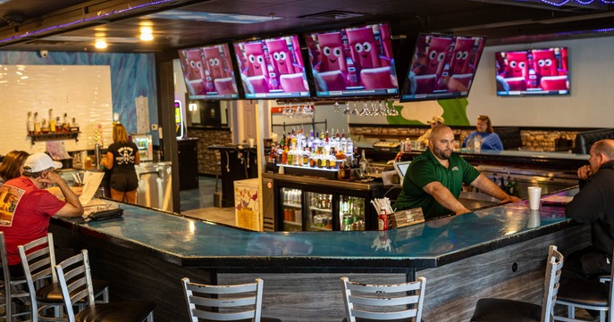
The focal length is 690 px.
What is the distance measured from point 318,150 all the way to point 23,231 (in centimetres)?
411

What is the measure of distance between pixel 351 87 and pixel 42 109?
6.22 m

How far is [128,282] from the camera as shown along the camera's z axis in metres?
5.11

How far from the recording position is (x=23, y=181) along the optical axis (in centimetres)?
512

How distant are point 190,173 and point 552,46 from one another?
7800mm

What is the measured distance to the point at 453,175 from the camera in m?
5.65

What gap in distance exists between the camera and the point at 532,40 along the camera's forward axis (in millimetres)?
12607

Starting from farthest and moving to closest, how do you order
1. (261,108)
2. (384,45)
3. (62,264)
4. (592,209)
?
(261,108) → (384,45) → (592,209) → (62,264)

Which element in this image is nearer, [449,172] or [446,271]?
[446,271]

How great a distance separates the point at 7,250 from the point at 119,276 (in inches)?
32.0

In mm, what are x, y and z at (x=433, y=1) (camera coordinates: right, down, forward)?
(1095, -1380, 5975)

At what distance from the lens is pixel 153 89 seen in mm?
12396

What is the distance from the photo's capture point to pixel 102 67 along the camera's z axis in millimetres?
11798

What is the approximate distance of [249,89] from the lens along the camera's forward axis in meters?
8.32

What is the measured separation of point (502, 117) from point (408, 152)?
5.58 meters

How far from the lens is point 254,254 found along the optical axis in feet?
12.9

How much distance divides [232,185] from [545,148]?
596cm

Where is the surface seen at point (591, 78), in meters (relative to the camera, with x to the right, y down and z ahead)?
(5.12, -1.50, 12.48)

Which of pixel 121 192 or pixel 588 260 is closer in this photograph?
pixel 588 260

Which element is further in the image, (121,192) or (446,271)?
(121,192)

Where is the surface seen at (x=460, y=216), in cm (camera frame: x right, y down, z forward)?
(111, 40, 500)

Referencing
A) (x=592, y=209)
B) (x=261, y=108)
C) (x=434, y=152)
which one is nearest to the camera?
(x=592, y=209)

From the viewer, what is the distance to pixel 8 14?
22.0ft
